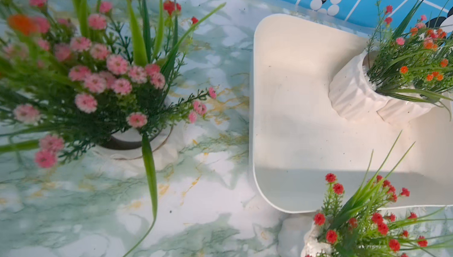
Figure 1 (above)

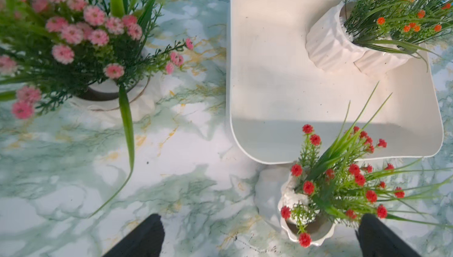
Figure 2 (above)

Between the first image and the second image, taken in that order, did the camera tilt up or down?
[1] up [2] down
2
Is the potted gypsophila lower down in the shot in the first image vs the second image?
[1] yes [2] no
1
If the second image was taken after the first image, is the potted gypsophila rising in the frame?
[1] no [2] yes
2
